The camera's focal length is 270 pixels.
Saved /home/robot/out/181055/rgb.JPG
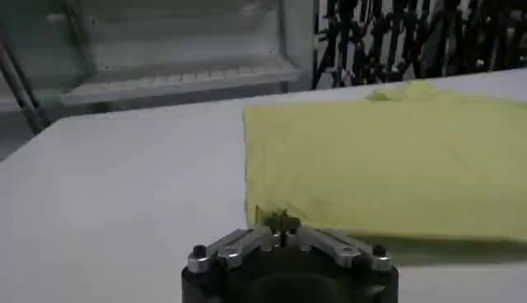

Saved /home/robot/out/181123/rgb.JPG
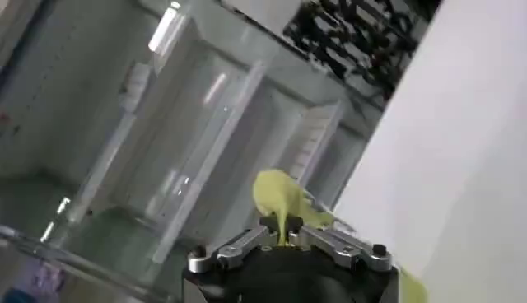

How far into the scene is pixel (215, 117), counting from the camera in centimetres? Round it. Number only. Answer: 138
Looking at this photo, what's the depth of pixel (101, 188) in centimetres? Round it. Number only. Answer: 104
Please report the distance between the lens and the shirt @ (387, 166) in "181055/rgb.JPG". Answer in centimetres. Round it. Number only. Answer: 35
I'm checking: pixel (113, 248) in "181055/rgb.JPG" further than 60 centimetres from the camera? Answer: no
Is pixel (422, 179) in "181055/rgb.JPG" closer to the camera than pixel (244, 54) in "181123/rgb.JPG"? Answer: yes
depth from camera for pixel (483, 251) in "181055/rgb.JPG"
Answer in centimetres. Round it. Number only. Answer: 23
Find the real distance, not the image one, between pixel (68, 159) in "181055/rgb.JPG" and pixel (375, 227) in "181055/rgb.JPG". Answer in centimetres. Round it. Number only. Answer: 44
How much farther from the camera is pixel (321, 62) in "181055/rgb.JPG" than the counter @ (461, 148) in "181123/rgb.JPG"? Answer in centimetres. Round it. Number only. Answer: 95
